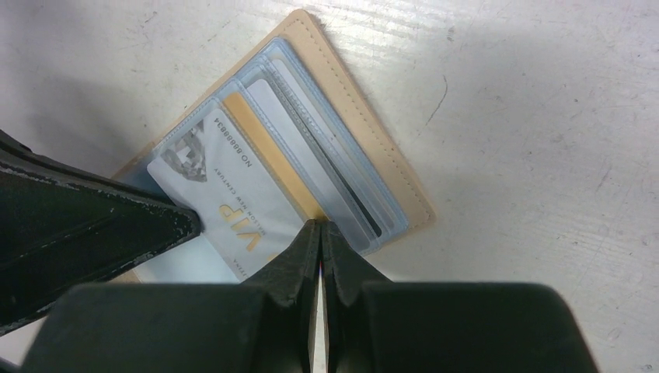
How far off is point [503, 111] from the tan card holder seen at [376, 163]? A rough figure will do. 53 millimetres
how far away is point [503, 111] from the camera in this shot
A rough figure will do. 129 millimetres
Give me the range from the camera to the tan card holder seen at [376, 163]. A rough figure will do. 145 millimetres
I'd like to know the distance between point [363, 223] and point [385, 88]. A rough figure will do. 59 millimetres
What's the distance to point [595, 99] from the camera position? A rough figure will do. 120 millimetres
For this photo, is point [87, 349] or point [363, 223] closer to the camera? point [87, 349]
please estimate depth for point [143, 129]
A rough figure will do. 173 millimetres
